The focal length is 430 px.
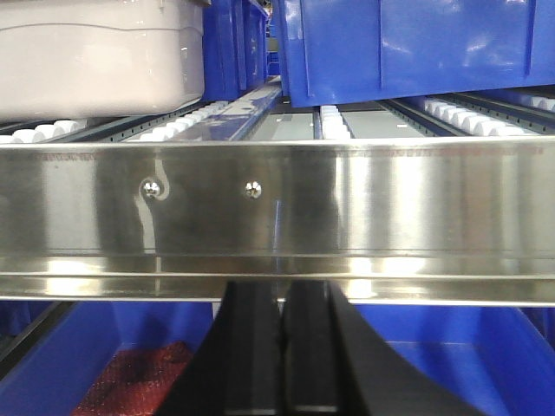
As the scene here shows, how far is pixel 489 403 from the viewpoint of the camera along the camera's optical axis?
0.772 meters

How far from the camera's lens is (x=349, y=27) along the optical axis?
557mm

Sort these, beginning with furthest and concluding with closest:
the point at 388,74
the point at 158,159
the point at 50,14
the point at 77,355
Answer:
the point at 77,355, the point at 388,74, the point at 50,14, the point at 158,159

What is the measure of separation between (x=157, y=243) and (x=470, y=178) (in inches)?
6.61

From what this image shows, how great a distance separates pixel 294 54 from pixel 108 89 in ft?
0.799

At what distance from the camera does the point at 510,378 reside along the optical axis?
2.483 ft

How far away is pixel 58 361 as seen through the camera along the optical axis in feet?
2.348

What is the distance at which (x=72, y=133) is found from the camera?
462 millimetres

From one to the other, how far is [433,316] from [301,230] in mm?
735

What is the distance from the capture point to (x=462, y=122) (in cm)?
48.3

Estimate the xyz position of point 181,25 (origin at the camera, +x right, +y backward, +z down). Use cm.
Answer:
(-11.9, -53.3, -20.9)

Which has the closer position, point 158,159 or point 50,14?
point 158,159

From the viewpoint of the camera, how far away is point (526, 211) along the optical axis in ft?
0.747

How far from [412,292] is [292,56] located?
40.7 centimetres

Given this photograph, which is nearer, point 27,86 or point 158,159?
point 158,159

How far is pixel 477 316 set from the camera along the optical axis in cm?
84.8

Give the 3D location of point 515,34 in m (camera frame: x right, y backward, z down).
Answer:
(0.312, -0.566, -0.210)

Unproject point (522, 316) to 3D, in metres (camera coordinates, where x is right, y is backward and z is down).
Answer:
(0.421, -0.743, 0.212)

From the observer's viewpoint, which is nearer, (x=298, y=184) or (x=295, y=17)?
(x=298, y=184)

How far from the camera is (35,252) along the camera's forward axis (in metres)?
0.256

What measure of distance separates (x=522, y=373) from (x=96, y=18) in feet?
2.689

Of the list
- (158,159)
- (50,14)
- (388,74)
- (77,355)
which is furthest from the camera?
(77,355)

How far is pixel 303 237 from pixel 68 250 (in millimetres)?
132
